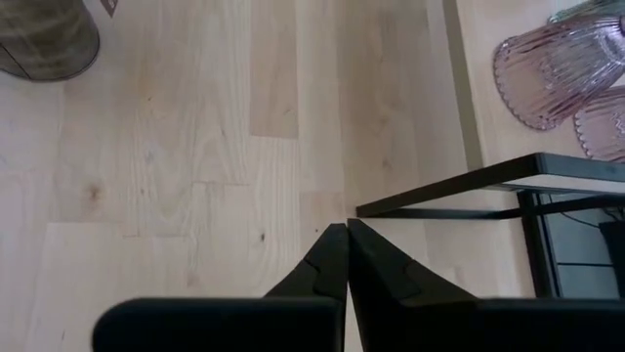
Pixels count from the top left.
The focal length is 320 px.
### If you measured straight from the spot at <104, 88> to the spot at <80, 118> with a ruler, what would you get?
Around 3.1 centimetres

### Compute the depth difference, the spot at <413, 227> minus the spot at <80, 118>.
Around 9.6 centimetres

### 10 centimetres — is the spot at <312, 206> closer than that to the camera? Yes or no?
No

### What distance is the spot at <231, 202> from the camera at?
Around 27.2 centimetres

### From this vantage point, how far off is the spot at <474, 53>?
Around 21.1 centimetres

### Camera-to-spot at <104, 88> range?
Around 25.5 centimetres

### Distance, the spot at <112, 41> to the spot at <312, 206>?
Around 22.4 centimetres

